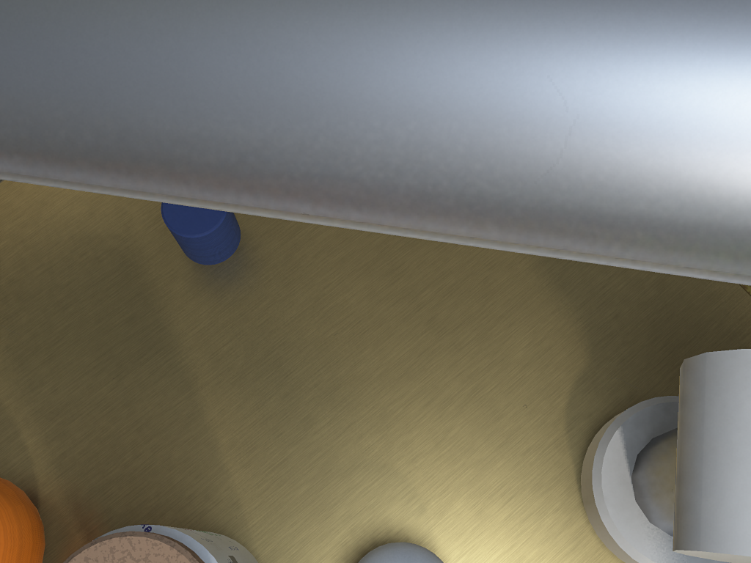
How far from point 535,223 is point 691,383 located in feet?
0.859

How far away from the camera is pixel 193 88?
4.93 inches

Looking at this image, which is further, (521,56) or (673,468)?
(673,468)

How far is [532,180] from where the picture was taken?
0.118 m

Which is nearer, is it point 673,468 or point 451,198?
point 451,198

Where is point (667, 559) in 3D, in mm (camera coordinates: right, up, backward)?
(150, -143, -440)

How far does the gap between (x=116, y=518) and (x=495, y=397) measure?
227 millimetres

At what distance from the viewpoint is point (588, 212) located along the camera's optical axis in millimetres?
120

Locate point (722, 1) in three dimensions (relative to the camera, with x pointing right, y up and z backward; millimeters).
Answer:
(43, 35, -107)

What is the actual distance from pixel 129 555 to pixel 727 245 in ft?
0.942

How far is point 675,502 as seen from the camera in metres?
0.359

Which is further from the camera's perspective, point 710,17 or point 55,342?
point 55,342

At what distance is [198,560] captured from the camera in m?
0.342

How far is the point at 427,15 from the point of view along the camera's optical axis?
115 mm

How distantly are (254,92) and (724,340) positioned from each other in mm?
454

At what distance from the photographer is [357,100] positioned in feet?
0.390

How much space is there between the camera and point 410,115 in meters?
0.118
